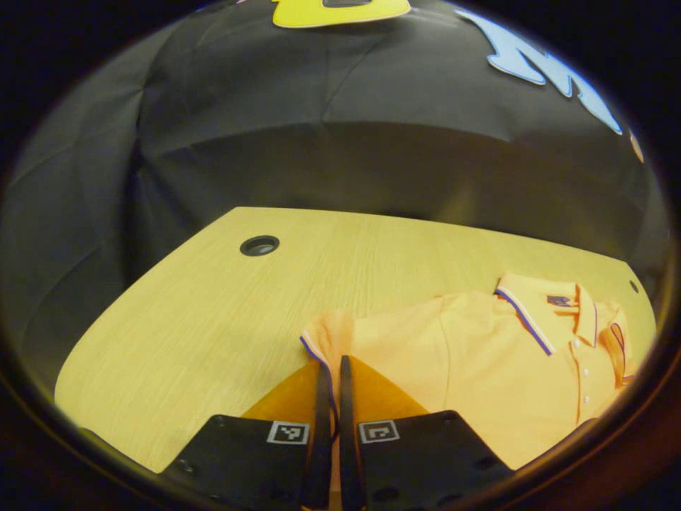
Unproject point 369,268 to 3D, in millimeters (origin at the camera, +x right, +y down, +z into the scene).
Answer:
(34, 17, 258)

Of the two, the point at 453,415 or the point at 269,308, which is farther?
the point at 269,308

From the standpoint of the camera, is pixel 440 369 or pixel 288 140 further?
pixel 288 140

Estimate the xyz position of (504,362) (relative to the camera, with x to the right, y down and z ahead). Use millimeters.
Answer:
(145, 103, 137)

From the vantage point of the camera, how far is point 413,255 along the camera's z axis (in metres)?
0.28

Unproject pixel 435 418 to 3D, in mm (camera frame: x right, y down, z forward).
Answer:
(37, 70, 60)

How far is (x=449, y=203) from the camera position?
35.0 centimetres

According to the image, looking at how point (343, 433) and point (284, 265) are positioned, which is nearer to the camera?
point (343, 433)

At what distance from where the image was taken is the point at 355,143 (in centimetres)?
33.5

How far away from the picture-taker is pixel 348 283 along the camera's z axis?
23.8 cm

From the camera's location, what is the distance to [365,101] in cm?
28.6

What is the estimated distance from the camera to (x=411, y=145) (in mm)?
313

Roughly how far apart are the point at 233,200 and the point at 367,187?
0.991 feet

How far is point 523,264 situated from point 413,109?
0.32 meters

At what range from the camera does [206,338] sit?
167mm

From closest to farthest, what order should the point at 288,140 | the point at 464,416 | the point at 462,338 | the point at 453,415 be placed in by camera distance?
the point at 453,415 < the point at 464,416 < the point at 462,338 < the point at 288,140

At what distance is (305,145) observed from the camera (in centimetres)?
35.7

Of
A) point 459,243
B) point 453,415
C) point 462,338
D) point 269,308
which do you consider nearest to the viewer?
point 453,415

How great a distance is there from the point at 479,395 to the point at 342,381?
0.11 m

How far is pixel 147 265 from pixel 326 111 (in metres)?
0.80

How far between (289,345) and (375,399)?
102 mm

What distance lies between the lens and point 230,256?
0.28 meters

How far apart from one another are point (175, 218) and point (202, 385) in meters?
0.61
